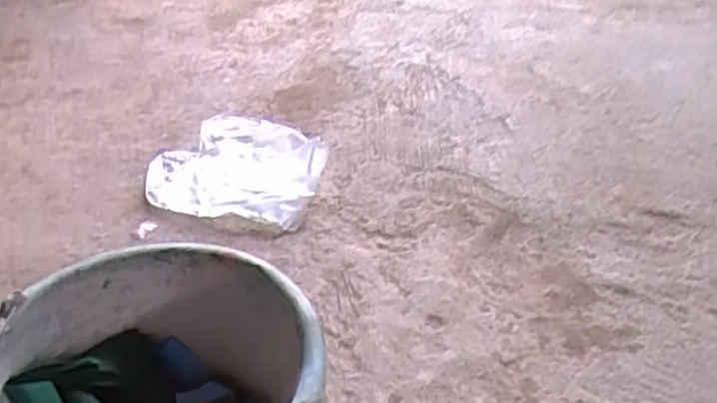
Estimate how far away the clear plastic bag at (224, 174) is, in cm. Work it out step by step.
Edge pixels: (146, 174), (321, 174)
Physical size ~ 22.9 cm
Size in the image = 321 - 146 = 175 px
Focal length ~ 720 px
Distance = focal length * physical size / size in the image = 720 * 22.9 / 175 = 94.2 cm
